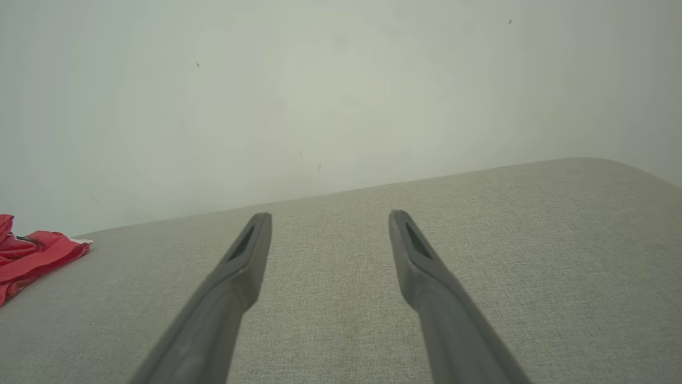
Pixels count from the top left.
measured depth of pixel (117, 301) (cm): 31.4
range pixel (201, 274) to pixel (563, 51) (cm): 66.9
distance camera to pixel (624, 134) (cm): 55.1
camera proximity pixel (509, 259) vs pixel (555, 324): pixel (555, 324)
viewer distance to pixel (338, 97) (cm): 58.1
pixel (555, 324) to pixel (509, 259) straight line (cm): 7.0
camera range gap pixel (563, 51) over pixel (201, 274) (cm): 18.5
